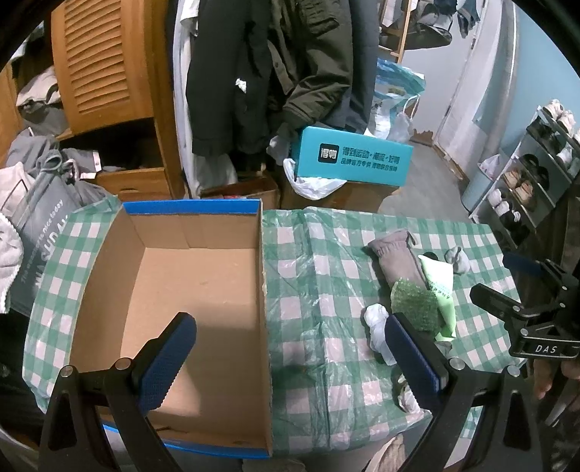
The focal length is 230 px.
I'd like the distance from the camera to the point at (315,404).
24.3cm.
